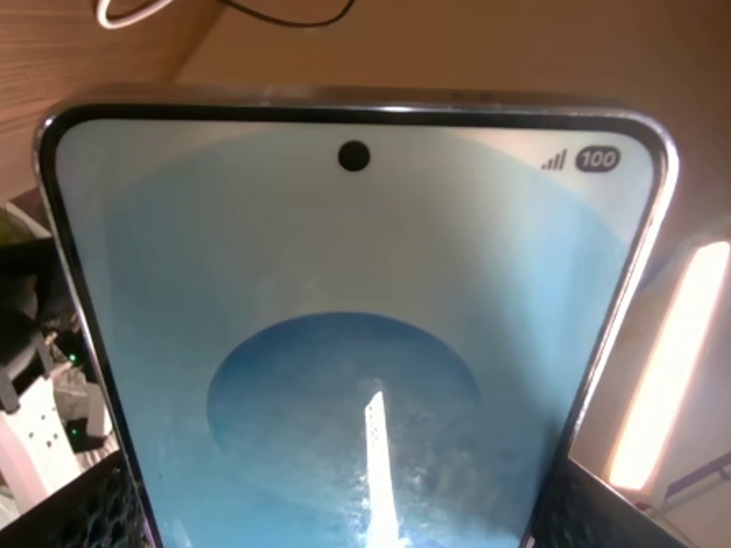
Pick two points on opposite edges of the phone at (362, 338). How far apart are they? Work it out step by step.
Actual size ≈ 7.0 cm
Edge pixels: (89, 338), (611, 338)
Size in the image = 611 - 89 = 522 px
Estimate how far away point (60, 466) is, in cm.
51.2
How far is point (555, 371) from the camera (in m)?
0.07
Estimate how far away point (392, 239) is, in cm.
6.4
